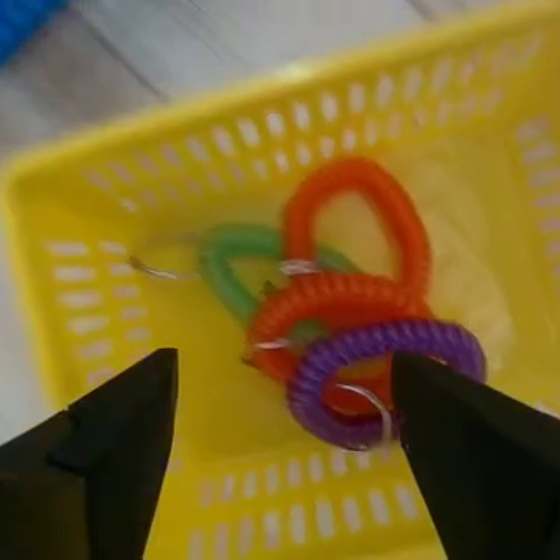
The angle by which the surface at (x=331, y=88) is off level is 80°.
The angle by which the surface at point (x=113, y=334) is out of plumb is 12°.
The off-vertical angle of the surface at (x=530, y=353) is 83°.
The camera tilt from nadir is 2°.
